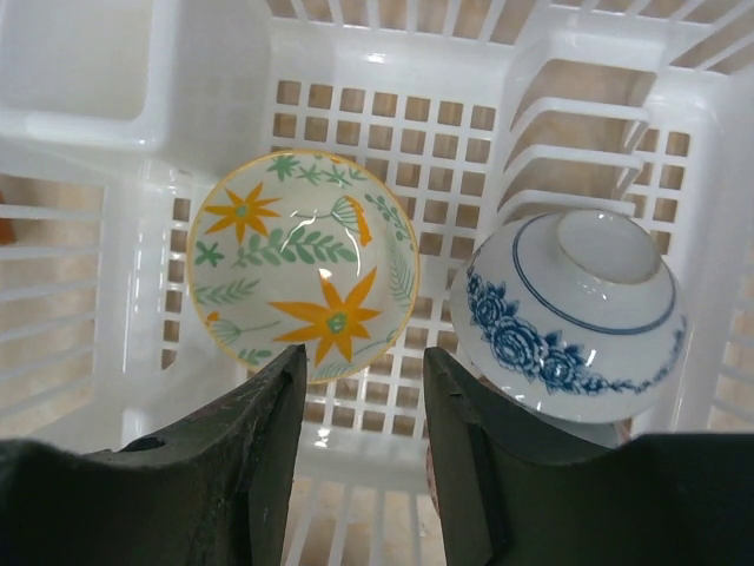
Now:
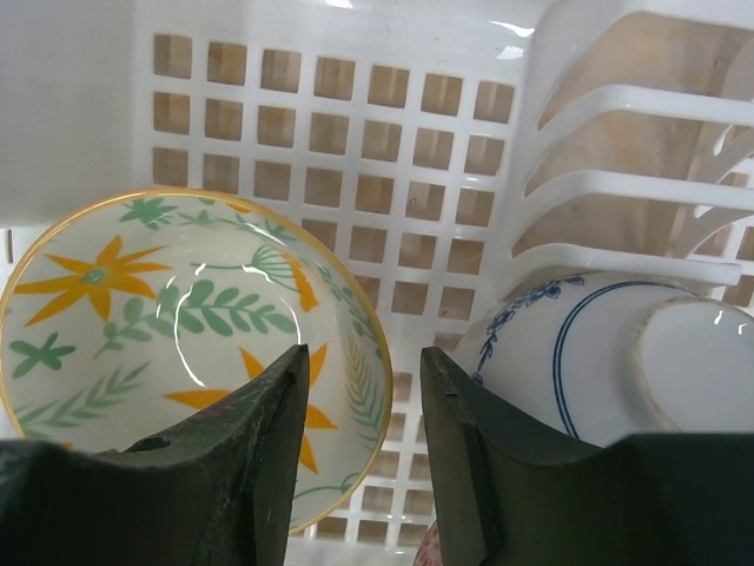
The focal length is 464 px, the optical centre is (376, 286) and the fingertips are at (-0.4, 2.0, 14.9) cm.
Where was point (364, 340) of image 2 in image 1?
[403, 242]
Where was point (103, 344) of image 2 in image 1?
[236, 260]
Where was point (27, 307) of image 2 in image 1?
[208, 221]
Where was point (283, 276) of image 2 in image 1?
[350, 222]
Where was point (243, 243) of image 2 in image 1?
[327, 199]
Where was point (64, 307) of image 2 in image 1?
[223, 227]
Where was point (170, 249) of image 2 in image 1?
[283, 201]
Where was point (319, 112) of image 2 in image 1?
[375, 124]
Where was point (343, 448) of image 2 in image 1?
[387, 319]
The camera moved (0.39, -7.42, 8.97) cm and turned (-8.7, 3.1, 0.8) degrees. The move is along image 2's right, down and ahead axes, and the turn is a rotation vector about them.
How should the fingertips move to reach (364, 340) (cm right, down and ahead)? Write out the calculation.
In image 1: (403, 242)
Lens distortion: small
With the camera's turn undone = (403, 242) rotated by (8.7, -3.1, -0.8) degrees = (377, 169)
Disparity in y = 169 - 340 = -171 px
Pixels from centre = 169 - 286 = -117 px
Depth = (focal length * move down - pixels from centre * move ahead) / disparity = (464 * (-7.42) - (-117) * 8.97) / (-171) = (-3442.88 - (-1049.49)) / (-171) = -2393.39 / (-171) = 14.0 cm
Right of the camera = (x - centre x) * depth / focal length = (364 - 376) * 14.0 / 464 = -0.4 cm
Down from the camera = (y - centre y) * depth / focal length = (340 - 286) * 14.0 / 464 = 1.6 cm
From the fingertips = (right, down, depth) - fingertips = (-0.4, 1.6, 14.0) - (-0.4, 2.0, 14.9) = (0.0, -0.4, -0.9) cm
Would the fingertips close on that exact spot? yes
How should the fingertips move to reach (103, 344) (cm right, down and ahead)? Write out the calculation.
In image 1: (236, 260)
Lens distortion: small
With the camera's turn undone = (236, 260) rotated by (8.7, -3.1, -0.8) degrees = (204, 189)
Disparity in y = 189 - 344 = -155 px
Pixels from centre = 189 - 286 = -97 px
Depth = (focal length * move down - pixels from centre * move ahead) / disparity = (464 * (-7.42) - (-97) * 8.97) / (-155) = (-3442.88 - (-870.09)) / (-155) = -2572.79 / (-155) = 16.6 cm
Right of the camera = (x - centre x) * depth / focal length = (103 - 376) * 16.6 / 464 = -9.8 cm
Down from the camera = (y - centre y) * depth / focal length = (344 - 286) * 16.6 / 464 = 2.1 cm
From the fingertips = (right, down, depth) - fingertips = (-9.8, 2.1, 16.6) - (-0.4, 2.0, 14.9) = (-9.4, 0.1, 1.7) cm
Would the fingertips close on that exact spot? no
